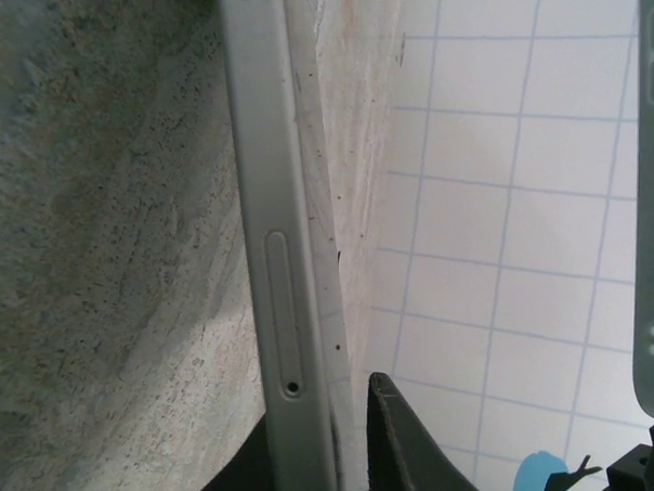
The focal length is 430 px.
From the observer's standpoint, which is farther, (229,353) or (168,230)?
(229,353)

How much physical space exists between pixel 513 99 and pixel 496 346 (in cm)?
24.3

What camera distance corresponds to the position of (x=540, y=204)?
40.4 cm

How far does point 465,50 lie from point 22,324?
1.455 ft

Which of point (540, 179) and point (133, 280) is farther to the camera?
point (540, 179)

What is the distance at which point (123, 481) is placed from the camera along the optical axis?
0.292 feet

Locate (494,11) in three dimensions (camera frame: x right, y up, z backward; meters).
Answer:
(0.161, 0.224, -0.404)

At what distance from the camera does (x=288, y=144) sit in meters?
0.059

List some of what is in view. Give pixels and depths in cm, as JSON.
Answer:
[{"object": "phone", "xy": [283, 261], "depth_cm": 6.0}]

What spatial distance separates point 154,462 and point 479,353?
389 mm

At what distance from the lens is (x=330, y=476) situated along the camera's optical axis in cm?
6.1

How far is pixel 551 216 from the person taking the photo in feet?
1.320

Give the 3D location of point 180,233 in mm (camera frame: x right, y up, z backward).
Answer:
(-33, 3, -97)

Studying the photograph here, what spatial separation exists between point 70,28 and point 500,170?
0.407 m

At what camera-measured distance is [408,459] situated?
0.205ft

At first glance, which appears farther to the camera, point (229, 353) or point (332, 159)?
point (332, 159)

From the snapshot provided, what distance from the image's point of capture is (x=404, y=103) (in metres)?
0.432

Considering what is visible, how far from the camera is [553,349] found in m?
0.409
